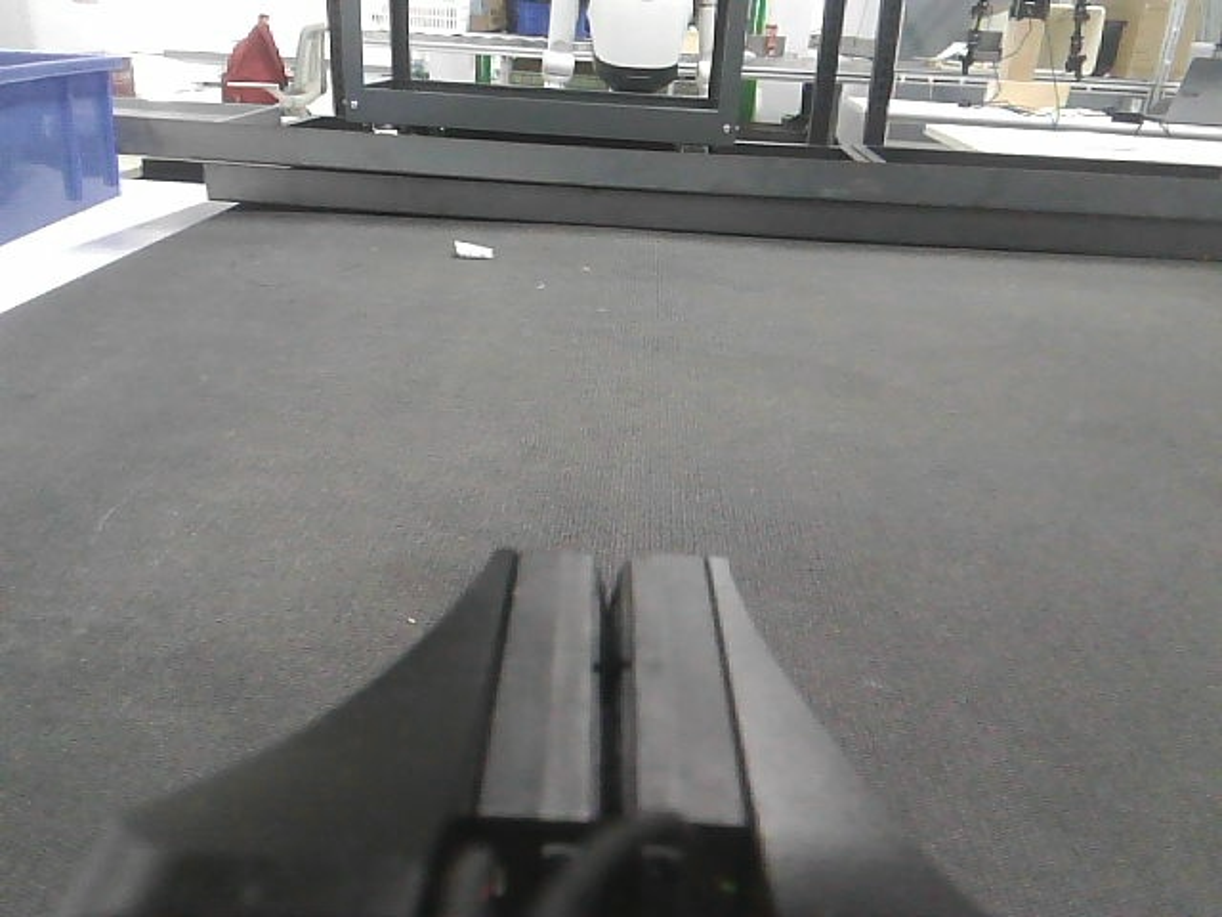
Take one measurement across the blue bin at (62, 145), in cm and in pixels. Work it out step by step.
Real size ≈ 14.8 cm
Edges: (62, 54), (62, 216)
Apparent size = 216 − 54 = 162 px
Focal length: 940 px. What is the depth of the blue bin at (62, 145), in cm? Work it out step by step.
Distance from the camera = focal length × real size / apparent size = 940 × 14.8 / 162 = 85.9 cm
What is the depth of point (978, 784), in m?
0.28
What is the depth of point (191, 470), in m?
0.44
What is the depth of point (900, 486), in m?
0.47
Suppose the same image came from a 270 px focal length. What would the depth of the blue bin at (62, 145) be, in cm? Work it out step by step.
Distance from the camera = focal length × real size / apparent size = 270 × 14.8 / 162 = 24.7 cm
